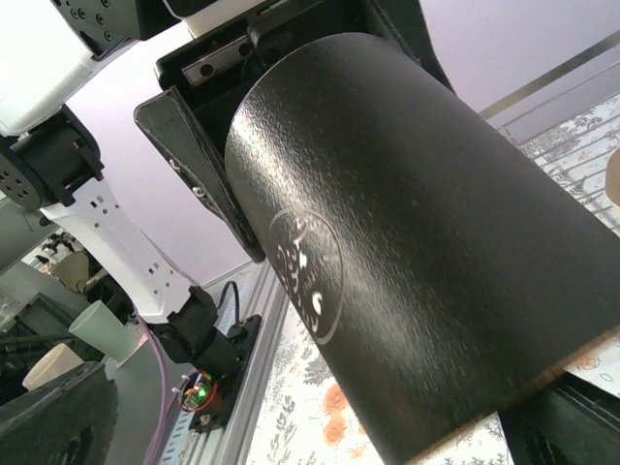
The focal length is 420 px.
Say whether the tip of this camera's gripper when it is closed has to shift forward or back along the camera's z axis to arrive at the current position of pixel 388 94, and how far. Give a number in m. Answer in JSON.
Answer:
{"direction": "forward", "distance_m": 0.020}

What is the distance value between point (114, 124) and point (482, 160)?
0.812m

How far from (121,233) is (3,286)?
3.325m

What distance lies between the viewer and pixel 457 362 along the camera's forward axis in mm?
81

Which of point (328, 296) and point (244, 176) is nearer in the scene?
point (328, 296)

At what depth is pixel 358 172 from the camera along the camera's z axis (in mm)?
105

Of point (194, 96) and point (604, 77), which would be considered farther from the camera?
point (604, 77)

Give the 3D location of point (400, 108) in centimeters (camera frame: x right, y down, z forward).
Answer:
(2.4, -3.3, 11.1)

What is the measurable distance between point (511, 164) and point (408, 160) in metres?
0.025

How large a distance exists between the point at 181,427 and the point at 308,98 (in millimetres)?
601

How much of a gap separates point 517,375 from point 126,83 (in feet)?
2.622

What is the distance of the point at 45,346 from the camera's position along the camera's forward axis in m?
3.338

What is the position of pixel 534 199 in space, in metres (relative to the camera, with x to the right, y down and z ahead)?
(0.050, -0.007, 0.093)

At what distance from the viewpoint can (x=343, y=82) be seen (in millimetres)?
120

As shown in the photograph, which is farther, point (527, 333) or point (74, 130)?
point (74, 130)

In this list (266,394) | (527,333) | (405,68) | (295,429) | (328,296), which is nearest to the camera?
(527,333)

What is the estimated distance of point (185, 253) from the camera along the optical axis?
930mm

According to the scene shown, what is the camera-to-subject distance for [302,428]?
45.7 cm

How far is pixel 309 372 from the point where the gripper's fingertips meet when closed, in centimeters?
45.0

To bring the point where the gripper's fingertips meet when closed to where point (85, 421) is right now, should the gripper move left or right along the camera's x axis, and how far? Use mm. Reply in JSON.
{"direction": "left", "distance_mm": 47}

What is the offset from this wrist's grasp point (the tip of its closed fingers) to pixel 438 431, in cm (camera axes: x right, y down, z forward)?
(2.4, 0.4, -1.4)

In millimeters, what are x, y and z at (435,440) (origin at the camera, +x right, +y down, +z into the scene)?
(25, 41, 81)

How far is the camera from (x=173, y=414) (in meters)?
0.631

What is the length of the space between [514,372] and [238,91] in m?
0.169

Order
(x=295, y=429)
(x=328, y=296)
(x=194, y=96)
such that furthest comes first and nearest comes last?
(x=295, y=429)
(x=194, y=96)
(x=328, y=296)

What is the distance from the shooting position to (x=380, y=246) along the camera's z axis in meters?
0.096

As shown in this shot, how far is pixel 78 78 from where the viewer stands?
32.5 cm
